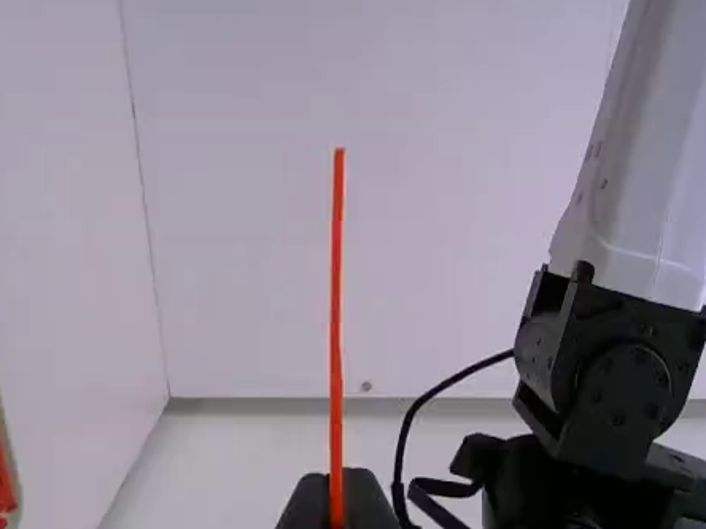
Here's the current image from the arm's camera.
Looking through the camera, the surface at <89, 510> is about 67 cm away.
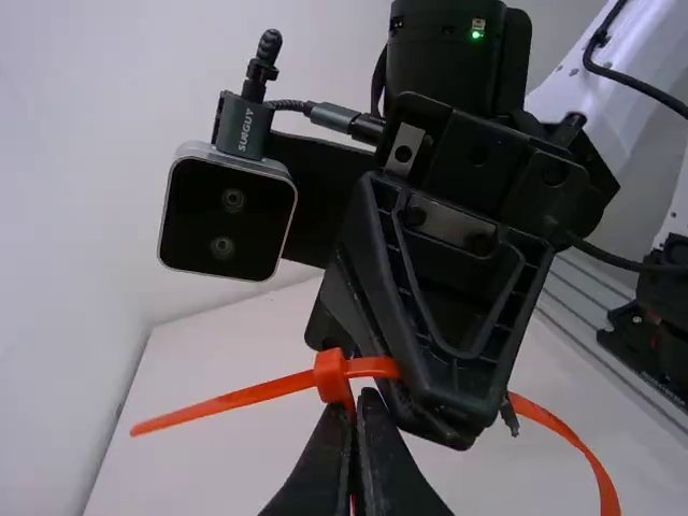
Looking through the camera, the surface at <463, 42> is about 19 cm away.
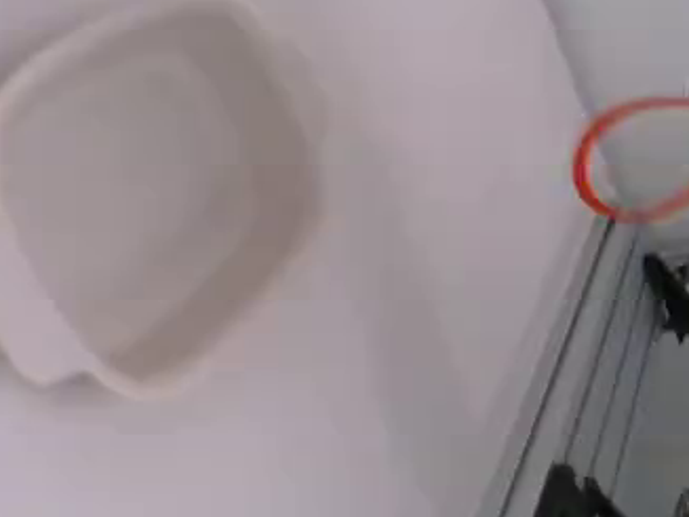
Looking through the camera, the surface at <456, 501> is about 57 cm away.
